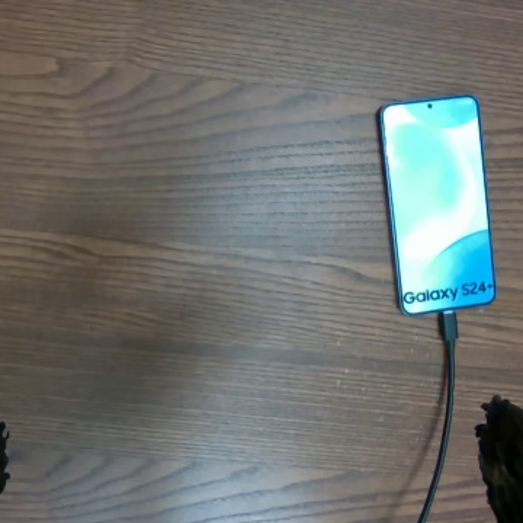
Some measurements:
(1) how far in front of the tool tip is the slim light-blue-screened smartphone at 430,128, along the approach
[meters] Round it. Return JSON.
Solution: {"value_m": 0.28}
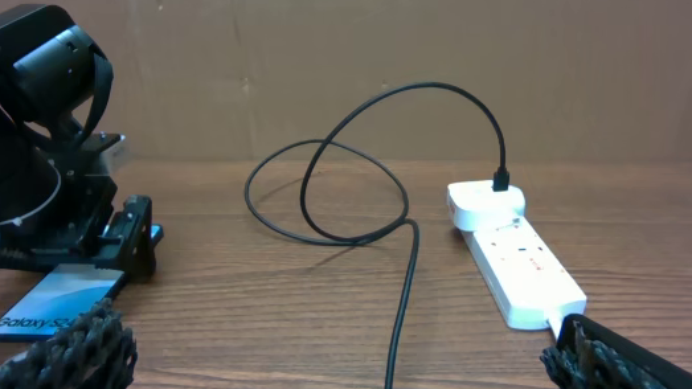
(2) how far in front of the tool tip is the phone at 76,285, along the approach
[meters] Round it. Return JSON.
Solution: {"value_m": 0.23}
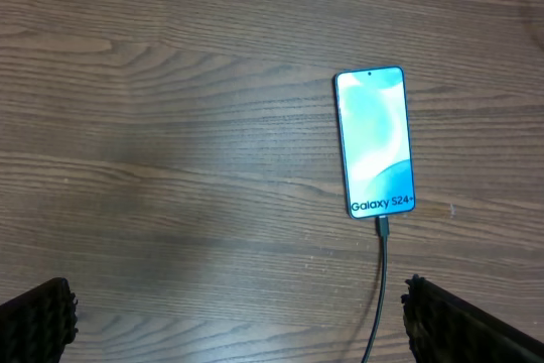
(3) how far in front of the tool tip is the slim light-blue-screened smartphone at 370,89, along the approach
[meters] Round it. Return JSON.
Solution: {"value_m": 0.28}
